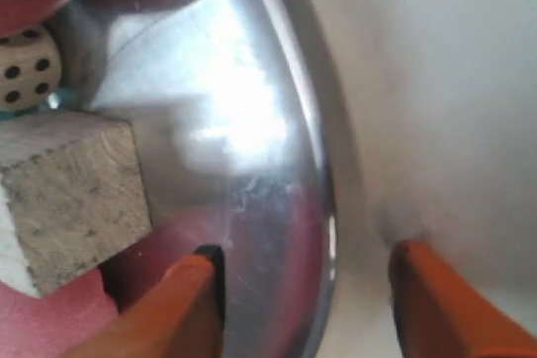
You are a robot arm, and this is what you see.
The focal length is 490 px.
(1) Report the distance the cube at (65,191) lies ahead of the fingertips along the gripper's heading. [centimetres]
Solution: Approximately 4.4 cm.
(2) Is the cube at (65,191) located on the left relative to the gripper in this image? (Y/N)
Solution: Y
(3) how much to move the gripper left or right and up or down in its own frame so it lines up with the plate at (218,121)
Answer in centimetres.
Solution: Shift 2.9 cm left and 2.8 cm up.
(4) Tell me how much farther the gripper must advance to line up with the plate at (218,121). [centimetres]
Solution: 4.4 cm forward.
